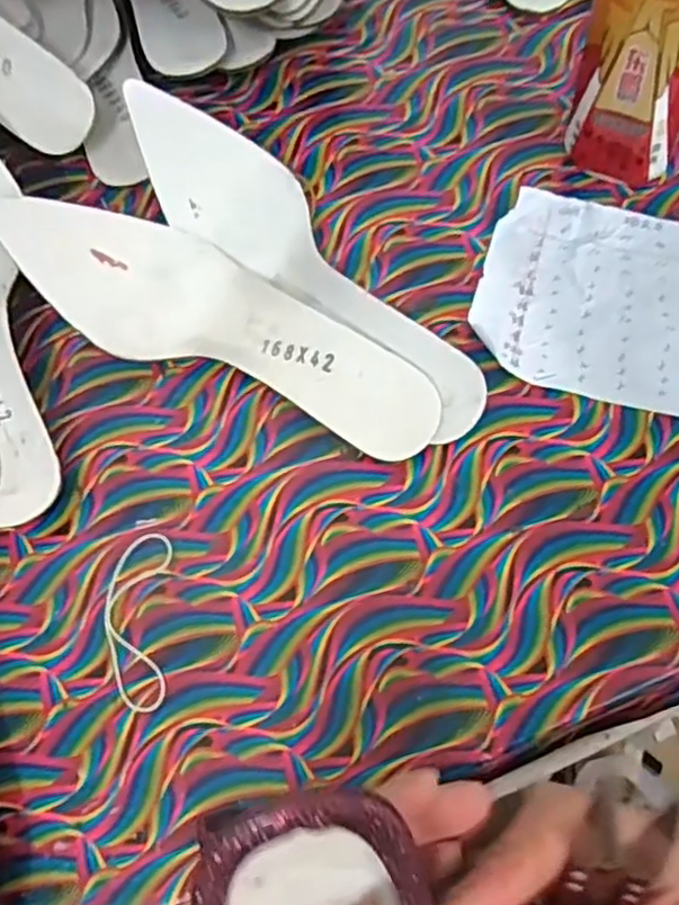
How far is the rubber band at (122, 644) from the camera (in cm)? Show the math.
Opposite edges: (141, 534), (132, 713)
True span ≈ 9.0 cm
Apparent span = √((141 - 132)² + (713 - 534)²) = 179 px
Focal length ≈ 730 px
Depth = focal length · true span / apparent span = 730 · 9.0 / 179 = 36.7 cm
